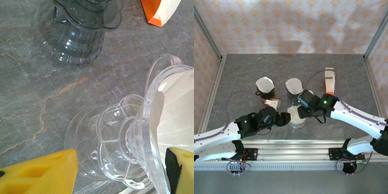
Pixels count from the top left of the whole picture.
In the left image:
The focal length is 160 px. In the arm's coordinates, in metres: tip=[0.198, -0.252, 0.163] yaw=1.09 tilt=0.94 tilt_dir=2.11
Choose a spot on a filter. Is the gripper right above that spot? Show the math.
Filter: pixel (182, 117)
Spot straight below the gripper: (56, 152)
Offset right in the picture ~ 0.075 m
Offset up in the picture ~ 0.031 m
Picture right, in the arm's axes = (cos(yaw), sin(yaw)) = (cos(1.09), sin(1.09)) = (0.462, 0.887)
Picture up, in the arm's axes = (-sin(yaw), cos(yaw)) = (-0.887, 0.462)
Move = offset right * picture right + offset up * picture up = 0.075 * (0.462, 0.887) + 0.031 * (-0.887, 0.462) = (0.007, 0.081) m
New position = tip + move = (0.198, -0.252) + (0.007, 0.081) = (0.205, -0.171) m
Distance to move = sqrt(0.007**2 + 0.081**2) = 0.081 m
Lined up (within 0.02 m)? 0.081 >= 0.02, so no
